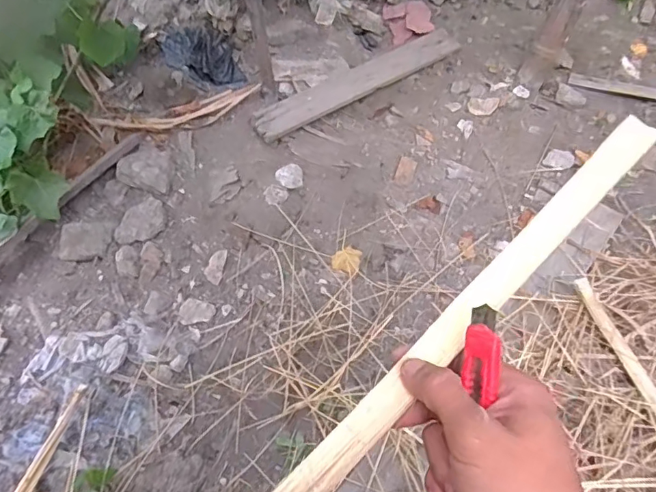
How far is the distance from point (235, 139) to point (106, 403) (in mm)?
637

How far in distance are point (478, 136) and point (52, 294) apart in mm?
1001

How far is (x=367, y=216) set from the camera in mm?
1053

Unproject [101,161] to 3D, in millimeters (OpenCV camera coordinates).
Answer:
(-513, -191, 1109)

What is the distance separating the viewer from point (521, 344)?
33.58 inches

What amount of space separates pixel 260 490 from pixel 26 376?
50.1 centimetres

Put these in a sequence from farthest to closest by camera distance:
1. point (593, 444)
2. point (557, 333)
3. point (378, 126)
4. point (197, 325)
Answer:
1. point (378, 126)
2. point (197, 325)
3. point (557, 333)
4. point (593, 444)

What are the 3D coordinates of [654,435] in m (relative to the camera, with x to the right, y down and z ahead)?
(0.486, 0.282, 0.728)

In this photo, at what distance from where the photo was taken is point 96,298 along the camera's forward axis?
1.007 m

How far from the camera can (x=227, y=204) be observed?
1084 mm

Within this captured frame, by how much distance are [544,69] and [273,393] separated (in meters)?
0.984

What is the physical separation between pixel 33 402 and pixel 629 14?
164.9 centimetres

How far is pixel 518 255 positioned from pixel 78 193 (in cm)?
102.7

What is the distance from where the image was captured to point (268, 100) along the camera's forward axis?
1.207 metres

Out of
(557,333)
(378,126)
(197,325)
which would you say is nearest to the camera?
(557,333)

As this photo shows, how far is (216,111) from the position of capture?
121.2 centimetres

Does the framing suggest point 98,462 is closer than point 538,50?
Yes

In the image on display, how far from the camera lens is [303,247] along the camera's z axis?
103.2 cm

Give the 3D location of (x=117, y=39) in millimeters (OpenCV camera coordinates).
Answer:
(-437, -429, 1019)

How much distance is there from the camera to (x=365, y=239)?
3.376 ft

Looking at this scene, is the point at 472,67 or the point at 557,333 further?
the point at 472,67

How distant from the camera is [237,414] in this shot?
84.3cm

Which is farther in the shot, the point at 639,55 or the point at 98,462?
the point at 639,55
